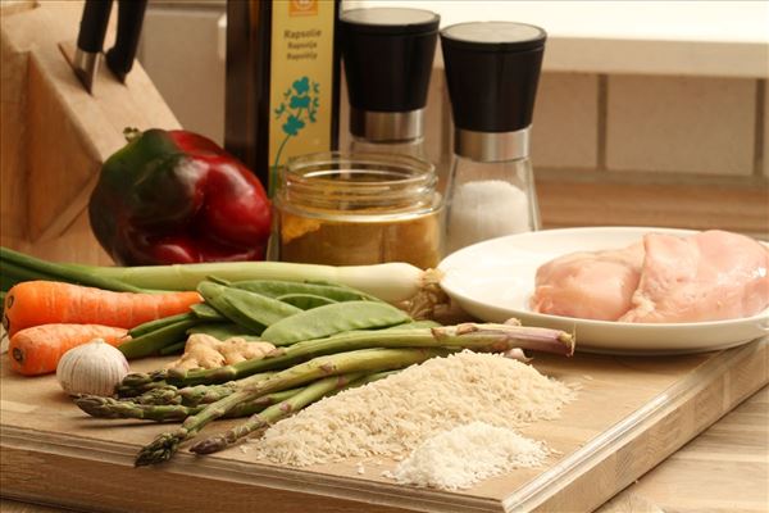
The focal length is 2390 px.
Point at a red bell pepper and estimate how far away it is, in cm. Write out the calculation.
Location: (178, 203)
Endpoints: (94, 190), (269, 216)
Apparent size = √((269 − 94)² + (216 − 190)²) = 177 px
Actual size ≈ 9.6 cm
Distance from the camera = focal length × actual size / apparent size = 2390 × 9.6 / 177 = 129.6 cm
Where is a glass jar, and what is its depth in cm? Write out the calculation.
Location: (358, 210)
Endpoints: (274, 209), (441, 212)
Apparent size = √((441 − 274)² + (212 − 209)²) = 167 px
Actual size ≈ 8.8 cm
Distance from the camera = focal length × actual size / apparent size = 2390 × 8.8 / 167 = 125.9 cm
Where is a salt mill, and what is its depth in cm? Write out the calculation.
Location: (492, 130)
Endpoints: (487, 237), (495, 22)
Apparent size = √((495 − 487)² + (237 − 22)²) = 215 px
Actual size ≈ 11.7 cm
Distance from the camera = focal length × actual size / apparent size = 2390 × 11.7 / 215 = 130.1 cm
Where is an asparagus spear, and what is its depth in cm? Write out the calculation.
Location: (372, 339)
Endpoints: (126, 377), (568, 335)
Apparent size = √((568 − 126)² + (377 − 335)²) = 444 px
Actual size ≈ 21.1 cm
Distance from the camera = focal length × actual size / apparent size = 2390 × 21.1 / 444 = 113.6 cm
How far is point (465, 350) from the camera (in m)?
1.122
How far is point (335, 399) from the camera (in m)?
1.078
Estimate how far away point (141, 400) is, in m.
1.085
